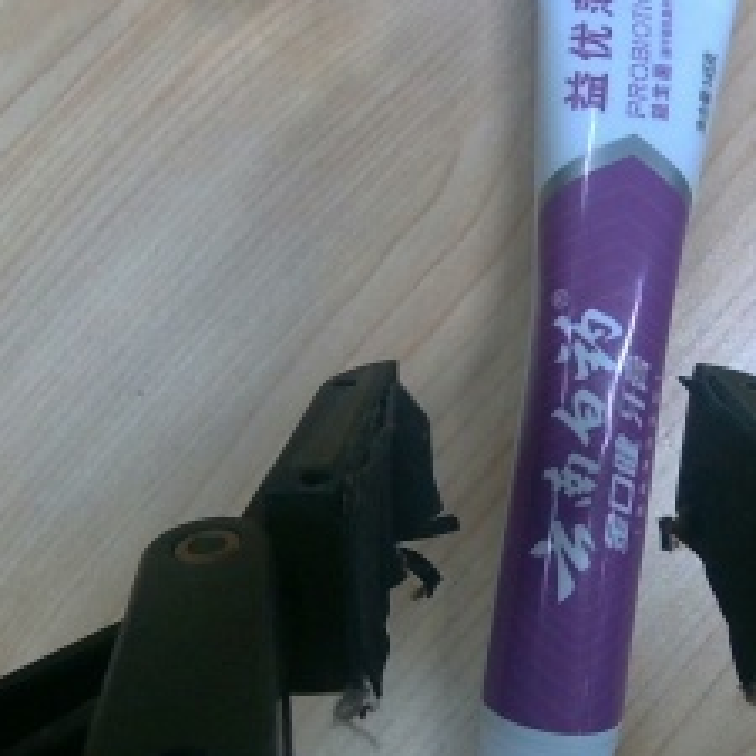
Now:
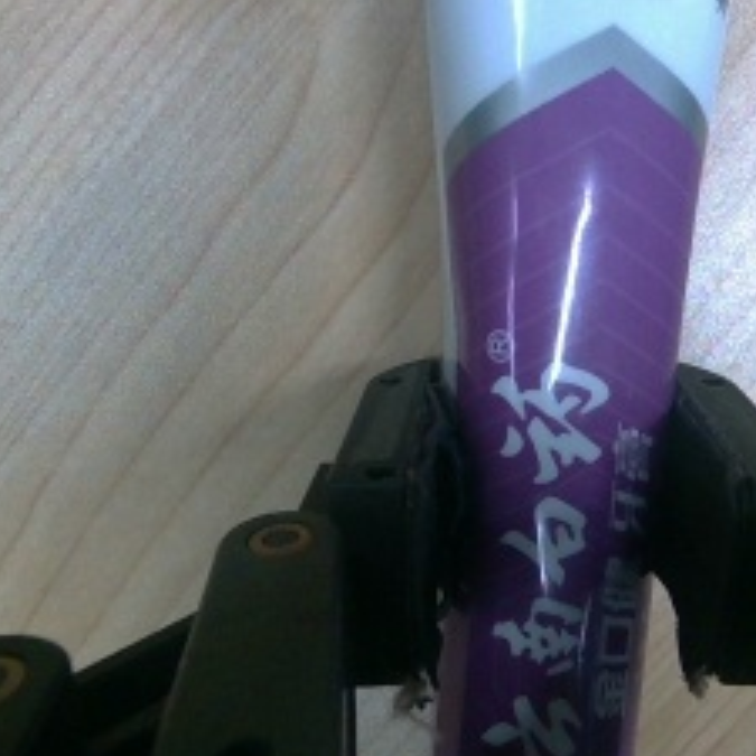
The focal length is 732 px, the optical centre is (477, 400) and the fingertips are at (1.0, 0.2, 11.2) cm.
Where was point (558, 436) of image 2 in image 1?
[590, 352]
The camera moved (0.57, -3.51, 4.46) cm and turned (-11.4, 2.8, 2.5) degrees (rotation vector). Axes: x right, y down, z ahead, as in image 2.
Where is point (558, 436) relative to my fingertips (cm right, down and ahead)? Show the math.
Match in image 1: (590, 352)
Lens distortion: small
Corrected for the turn = (590, 352) rotated by (11.4, -2.8, -2.5) degrees = (551, 198)
Parallax in y = 198 - 436 = -238 px
Pixels from centre = 198 - 400 = -202 px
Depth = (focal length * move down - pixels from centre * move ahead) / parallax = (732 * (-3.51) - (-202) * 4.46) / (-238) = (-2569.32 - (-900.92)) / (-238) = -1668.4 / (-238) = 7.0 cm
Right of the camera = (x - centre x) * depth / focal length = (558 - 477) * 7.0 / 732 = 0.8 cm
Down from the camera = (y - centre y) * depth / focal length = (436 - 400) * 7.0 / 732 = 0.3 cm
Offset = (right, down, depth) - fingertips = (0.8, 0.3, 7.0) - (1.0, 0.2, 11.2) = (-0.2, 0.1, -4.2) cm
Is that point where the fingertips would close? maybe
